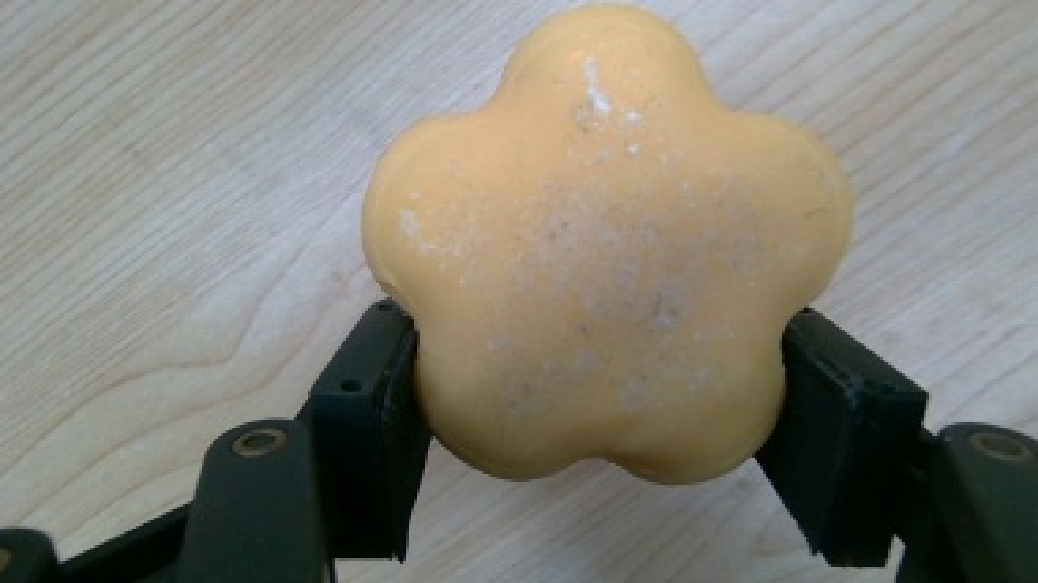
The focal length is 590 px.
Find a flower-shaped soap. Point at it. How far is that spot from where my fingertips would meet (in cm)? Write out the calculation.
Where the fingertips would meet: pixel (579, 360), depth ~ 11.2 cm
Flower-shaped soap: pixel (608, 224), depth ~ 7.6 cm
Forward = object depth - fingertip depth = 7.6 - 11.2 = -3.6 cm
Right of the fingertips ~ 0.0 cm
Down from the fingertips ~ -2.0 cm
Total distance = sqrt(forward**2 + right**2 + down**2) = sqrt((-3.6)**2 + 0.0**2 + (-2.0)**2) = 4.1 cm
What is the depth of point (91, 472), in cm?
15.5
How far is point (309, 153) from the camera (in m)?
0.138
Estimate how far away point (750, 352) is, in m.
0.080
